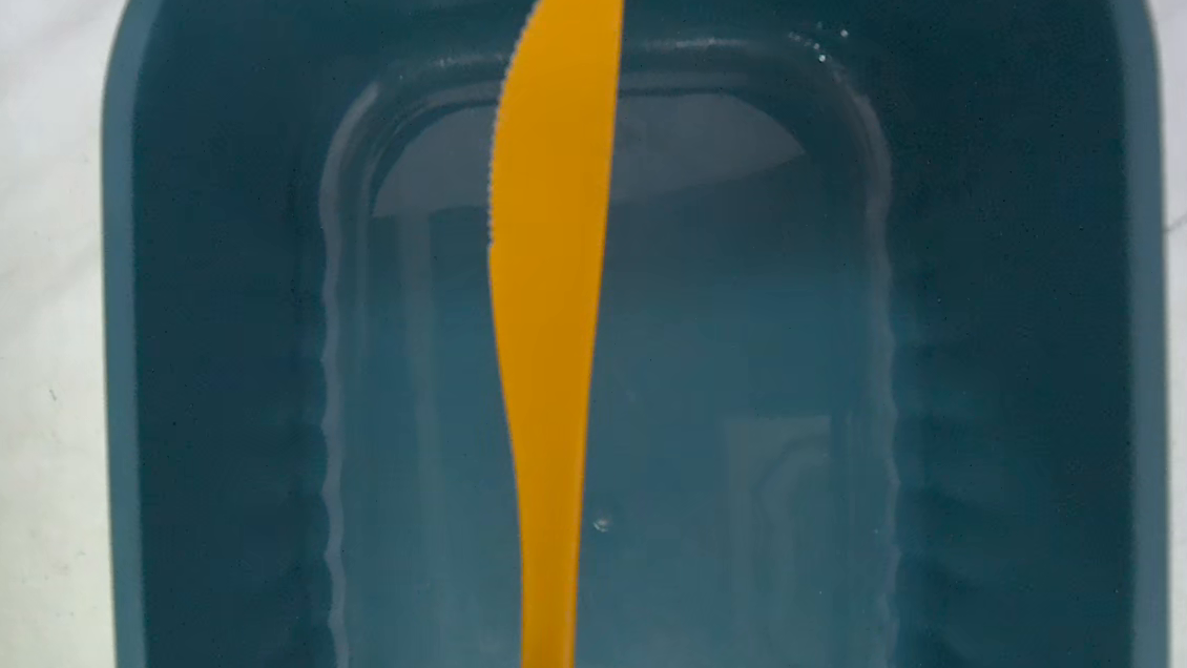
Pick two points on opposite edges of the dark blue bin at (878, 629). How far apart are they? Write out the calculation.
Physical size ≈ 16.2 cm
Edge pixels: (111, 399), (1163, 384)
Size in pixels = sqrt((1163 - 111)^2 + (399 - 384)^2) = 1052 px
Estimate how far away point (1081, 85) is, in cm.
11.0
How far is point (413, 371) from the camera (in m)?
0.174
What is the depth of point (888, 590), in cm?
16.6
